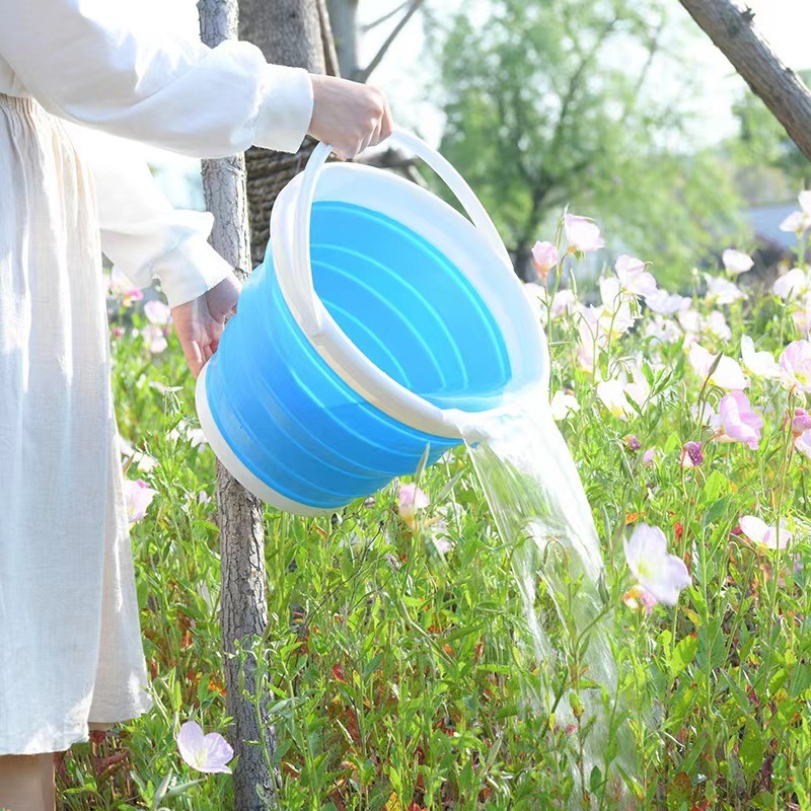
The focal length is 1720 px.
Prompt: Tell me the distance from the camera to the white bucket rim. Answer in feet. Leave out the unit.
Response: 4.9

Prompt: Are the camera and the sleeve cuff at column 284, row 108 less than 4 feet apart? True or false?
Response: False.

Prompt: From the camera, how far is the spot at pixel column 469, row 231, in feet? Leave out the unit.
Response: 5.9

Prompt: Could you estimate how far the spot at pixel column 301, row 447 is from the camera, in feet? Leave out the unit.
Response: 5.4

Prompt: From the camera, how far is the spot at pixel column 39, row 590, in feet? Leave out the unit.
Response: 5.3

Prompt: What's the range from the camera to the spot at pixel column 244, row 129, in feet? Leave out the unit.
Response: 5.3

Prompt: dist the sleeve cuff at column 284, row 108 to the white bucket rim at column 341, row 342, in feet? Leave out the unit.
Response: 0.9

